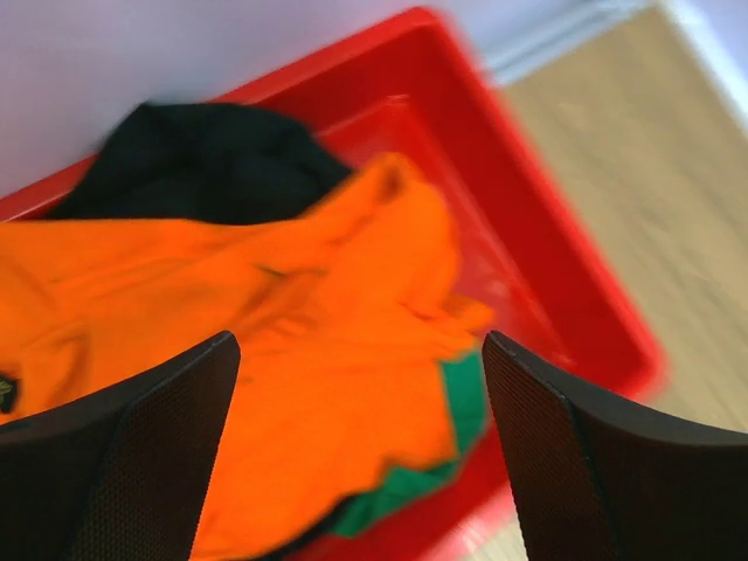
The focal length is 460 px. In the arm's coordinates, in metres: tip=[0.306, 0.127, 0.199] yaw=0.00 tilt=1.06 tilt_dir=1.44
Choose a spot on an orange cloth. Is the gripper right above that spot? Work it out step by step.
Orange cloth: at (339, 306)
Going straight down, the gripper lands at: (326, 351)
Gap right in the picture ≈ 0.005 m
Gap up in the picture ≈ 0.022 m
Picture right, in the arm's axes = (cos(yaw), sin(yaw)) = (cos(0.00), sin(0.00)) = (1.000, 0.000)
Picture up, in the arm's axes = (-sin(yaw), cos(yaw)) = (0.000, 1.000)
Move = gap right × picture right + gap up × picture up = 0.005 × (1.000, 0.000) + 0.022 × (0.000, 1.000) = (0.005, 0.022) m
Target = tip + move = (0.306, 0.127) + (0.005, 0.022) = (0.311, 0.149) m
Distance to move = √(0.005² + 0.022²) = 0.023 m
Lined up (within 0.02 m)? 0.023 ≥ 0.02, so no
